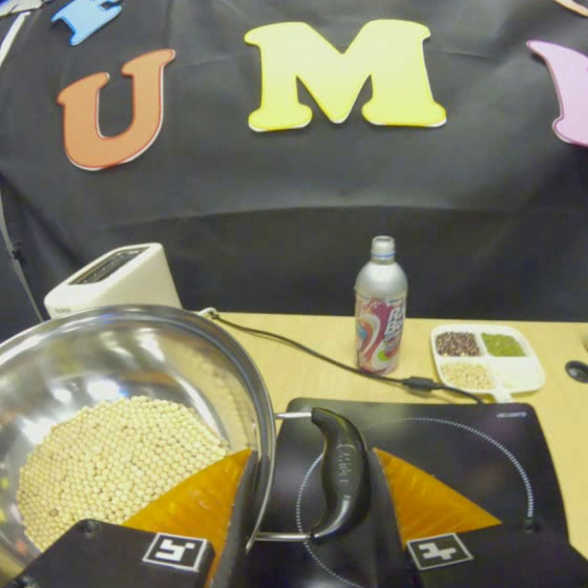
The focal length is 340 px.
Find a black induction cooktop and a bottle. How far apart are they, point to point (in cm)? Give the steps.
Black induction cooktop: pixel (469, 452), depth ≈ 26.6 cm
Bottle: pixel (381, 321), depth ≈ 40.8 cm
Offset across the image ≈ 15.0 cm
Depth offset = 40.8 - 26.6 = 14.2 cm
Distance = √(offset across the image² + depth offset²) = √(15.0² + 14.2²) = 20.7 cm
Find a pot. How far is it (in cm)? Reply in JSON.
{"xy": [71, 368], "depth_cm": 24.6}
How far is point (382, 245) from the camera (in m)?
0.376
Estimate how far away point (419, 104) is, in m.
0.463
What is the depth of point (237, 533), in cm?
7.6
